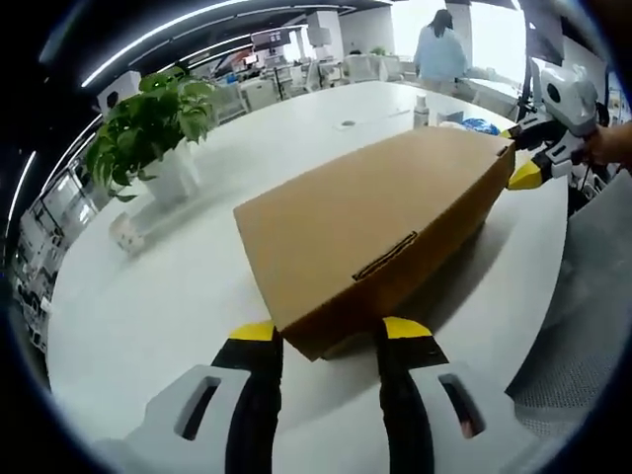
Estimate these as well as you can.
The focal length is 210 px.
Distance of the spot at pixel x=187, y=186 from the lens? I'd estimate 41.0 cm.
What distance is there between the shoe box located at x=380, y=222 and the spot at pixel x=180, y=364? It's about 27.8 cm.
Report the depth value at the shoe box located at x=380, y=222. 11.6 cm, roughly.
Which sits in front relative to the camera, the spot at pixel x=355, y=56 or the white tabletop located at x=158, y=286? Closer: the white tabletop located at x=158, y=286
how far is it the white tabletop located at x=158, y=286 to the spot at pixel x=319, y=381 29.1 cm or so.
Compute the depth of the spot at pixel x=360, y=155 in camera coordinates. Roughly 20.5 cm from the viewpoint.
Camera distance of the spot at pixel x=170, y=100? Roughly 28.6 cm.
From the camera, how far is the spot at pixel x=319, y=381? I'd estimate 15.8 cm.
